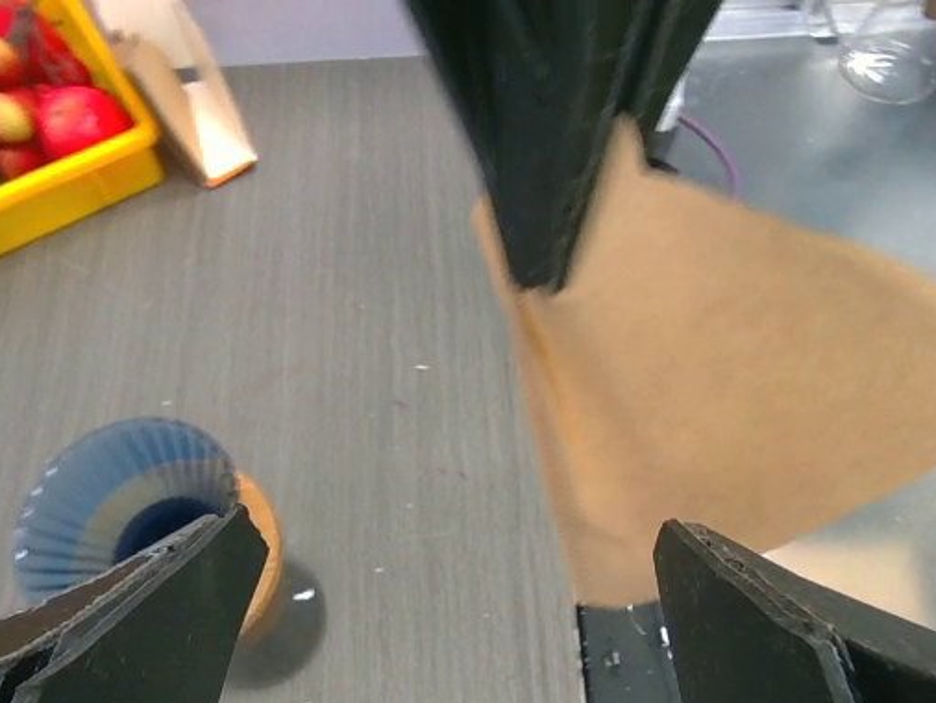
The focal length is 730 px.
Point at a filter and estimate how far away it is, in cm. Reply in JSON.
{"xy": [134, 480], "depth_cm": 33.9}
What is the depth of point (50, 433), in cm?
53.6
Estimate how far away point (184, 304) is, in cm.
58.3
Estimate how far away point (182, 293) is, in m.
0.587
